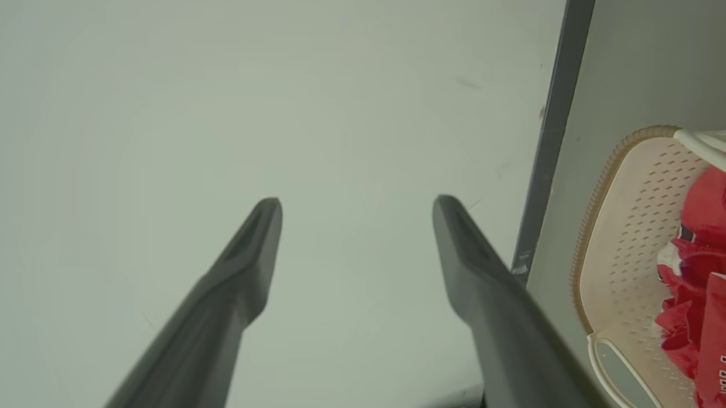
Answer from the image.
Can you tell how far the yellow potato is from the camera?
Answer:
I can't answer that: there isn't a yellow potato in the photo.
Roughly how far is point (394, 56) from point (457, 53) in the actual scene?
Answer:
approx. 9.2 cm
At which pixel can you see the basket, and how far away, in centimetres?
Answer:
(617, 229), 44.9 cm
